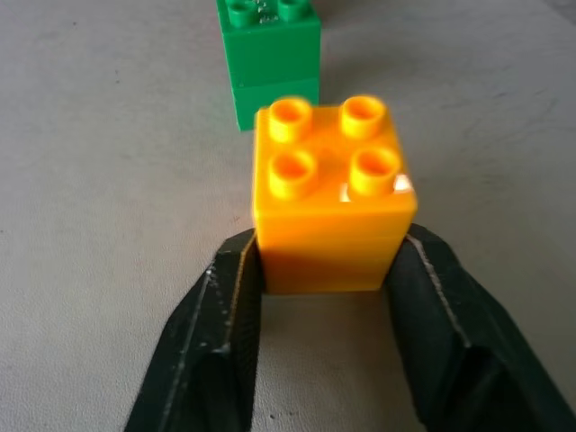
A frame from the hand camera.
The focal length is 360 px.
Of the green cube at x=270, y=54 and the yellow cube at x=328, y=207, the one with the larger depth is the green cube.
The distance between the camera and pixel x=336, y=159 comes out to 8 cm.
From the viewpoint of this photo, pixel x=264, y=360 is 8 cm away.
Of pixel x=9, y=235 and pixel x=362, y=265, nearest the camera position is pixel x=362, y=265.
From the green cube at x=270, y=54 to pixel x=9, y=235 it is 10 cm.
From the lens, pixel x=181, y=255 is about 10 cm away.
From where the picture was taken, pixel x=39, y=150 is about 13 cm away.
The camera is separated from pixel x=190, y=186 by 12 cm.
